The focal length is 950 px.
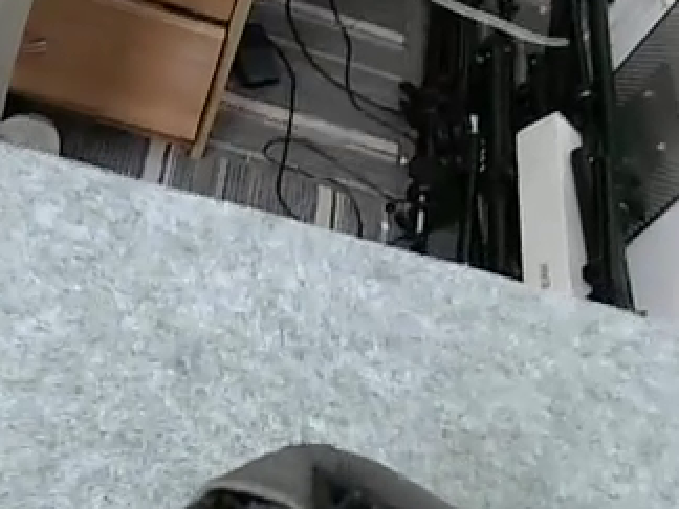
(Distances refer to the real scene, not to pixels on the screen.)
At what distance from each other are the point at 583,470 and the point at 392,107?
3.811ft

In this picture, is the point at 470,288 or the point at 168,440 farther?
the point at 470,288

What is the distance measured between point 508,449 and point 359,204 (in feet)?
3.320

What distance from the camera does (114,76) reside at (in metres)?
1.242

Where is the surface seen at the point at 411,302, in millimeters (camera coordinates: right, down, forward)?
(29, 19, 381)

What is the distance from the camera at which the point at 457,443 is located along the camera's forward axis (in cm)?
35.0

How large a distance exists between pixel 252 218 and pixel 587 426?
156 millimetres

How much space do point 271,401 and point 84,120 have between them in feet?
3.477

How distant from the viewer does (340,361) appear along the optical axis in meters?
0.359

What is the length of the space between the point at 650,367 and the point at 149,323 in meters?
0.204

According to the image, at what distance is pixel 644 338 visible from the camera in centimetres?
40.1

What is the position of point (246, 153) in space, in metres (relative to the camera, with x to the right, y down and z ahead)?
(-0.131, -0.141, 1.358)

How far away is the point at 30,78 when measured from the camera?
1.240 metres

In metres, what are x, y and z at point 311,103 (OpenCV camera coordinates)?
(-0.042, -0.223, 1.441)

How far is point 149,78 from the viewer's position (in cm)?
124.7

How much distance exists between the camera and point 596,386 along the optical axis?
38.0 centimetres

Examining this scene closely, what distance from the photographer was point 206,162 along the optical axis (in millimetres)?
1332

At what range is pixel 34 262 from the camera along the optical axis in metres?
0.352

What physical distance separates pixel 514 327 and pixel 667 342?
0.228 feet
